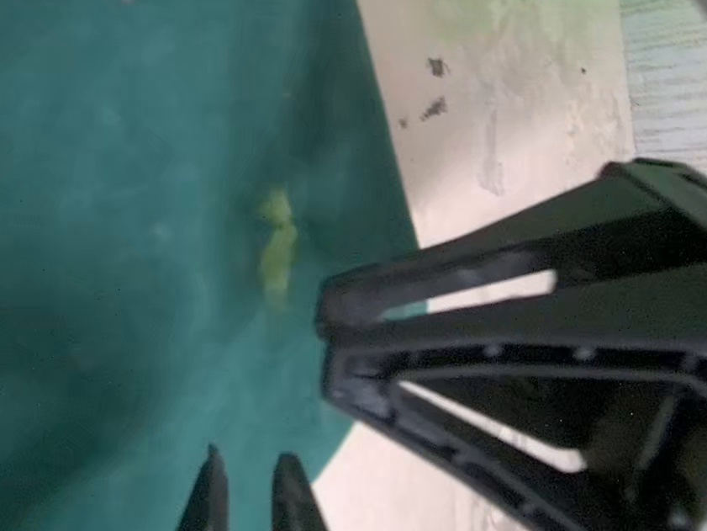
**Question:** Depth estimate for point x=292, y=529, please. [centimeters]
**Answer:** 8.2 cm

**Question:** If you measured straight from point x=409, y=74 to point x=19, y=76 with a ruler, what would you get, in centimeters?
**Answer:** 16.9 cm

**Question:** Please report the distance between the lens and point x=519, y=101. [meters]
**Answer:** 0.330 m

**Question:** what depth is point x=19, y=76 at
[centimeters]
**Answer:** 8.7 cm

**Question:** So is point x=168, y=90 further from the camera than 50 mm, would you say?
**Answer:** yes

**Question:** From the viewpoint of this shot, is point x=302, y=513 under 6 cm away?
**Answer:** no

